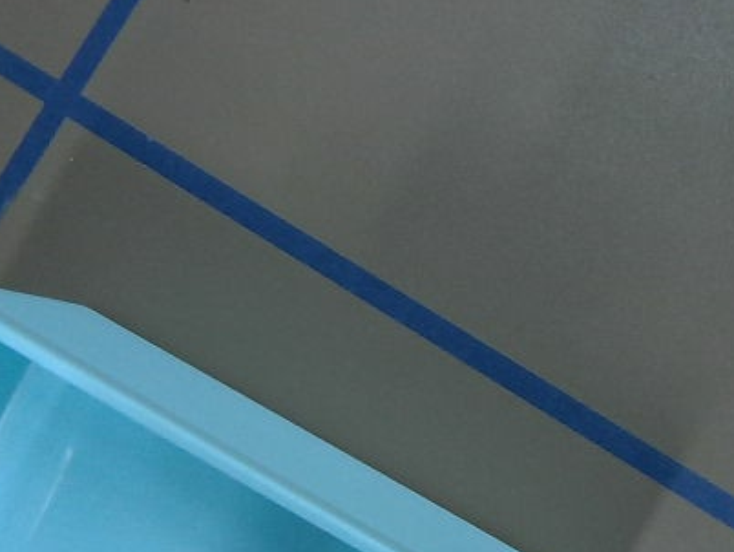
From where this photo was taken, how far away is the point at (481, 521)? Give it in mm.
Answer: About 306mm.
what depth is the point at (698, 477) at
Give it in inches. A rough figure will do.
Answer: About 12in.
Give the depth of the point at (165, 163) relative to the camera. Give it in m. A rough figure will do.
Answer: About 0.33m.
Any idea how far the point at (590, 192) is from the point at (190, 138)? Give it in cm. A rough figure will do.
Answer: About 15cm.
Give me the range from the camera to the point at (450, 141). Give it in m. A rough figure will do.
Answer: About 0.31m.
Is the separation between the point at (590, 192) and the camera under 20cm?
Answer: No.
